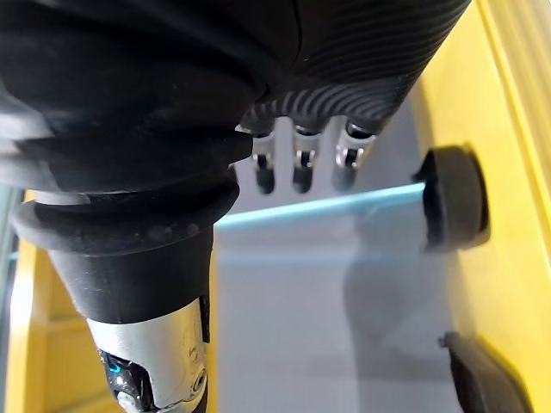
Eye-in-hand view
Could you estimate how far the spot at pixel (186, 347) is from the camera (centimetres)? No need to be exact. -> Approximately 8 cm.
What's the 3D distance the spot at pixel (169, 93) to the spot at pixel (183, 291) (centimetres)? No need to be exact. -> About 5 cm, straight-line.
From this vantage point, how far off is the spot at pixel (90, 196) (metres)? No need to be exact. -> 0.05 m or so.
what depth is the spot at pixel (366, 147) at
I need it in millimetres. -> It's roughly 131 mm from the lens.
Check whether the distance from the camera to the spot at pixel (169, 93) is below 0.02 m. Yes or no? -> No.
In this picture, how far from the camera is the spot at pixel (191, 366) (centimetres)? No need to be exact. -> Around 8 cm.
